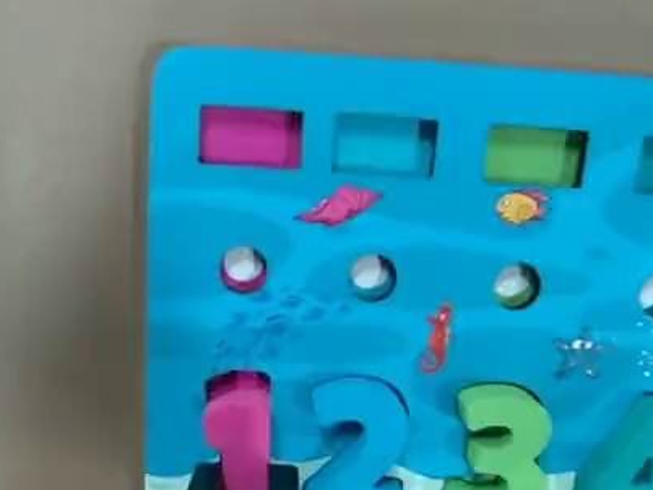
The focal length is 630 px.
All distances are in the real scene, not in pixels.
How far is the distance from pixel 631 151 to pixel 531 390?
2.52 inches

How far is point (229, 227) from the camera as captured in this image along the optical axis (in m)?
0.153

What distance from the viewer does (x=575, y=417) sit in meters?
0.167

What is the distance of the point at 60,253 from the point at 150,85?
48mm

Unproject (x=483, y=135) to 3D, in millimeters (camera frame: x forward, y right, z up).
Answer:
(157, 37, 26)

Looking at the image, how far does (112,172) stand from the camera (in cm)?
15.4

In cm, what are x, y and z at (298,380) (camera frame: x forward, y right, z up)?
(15.9, -0.7, -3.5)

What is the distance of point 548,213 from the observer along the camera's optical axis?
0.525ft

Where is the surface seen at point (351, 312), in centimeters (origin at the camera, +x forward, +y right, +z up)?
(15.8, 0.6, -1.7)

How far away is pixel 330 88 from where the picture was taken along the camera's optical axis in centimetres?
15.2

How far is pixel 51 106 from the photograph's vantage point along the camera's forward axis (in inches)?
5.95

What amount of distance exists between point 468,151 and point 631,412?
0.266 ft

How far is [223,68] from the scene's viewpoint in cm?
14.9

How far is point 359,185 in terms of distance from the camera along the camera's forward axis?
15.5 cm

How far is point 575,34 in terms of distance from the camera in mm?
159

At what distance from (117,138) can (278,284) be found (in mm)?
53

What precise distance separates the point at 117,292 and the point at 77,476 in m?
0.053

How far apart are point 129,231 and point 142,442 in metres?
0.057
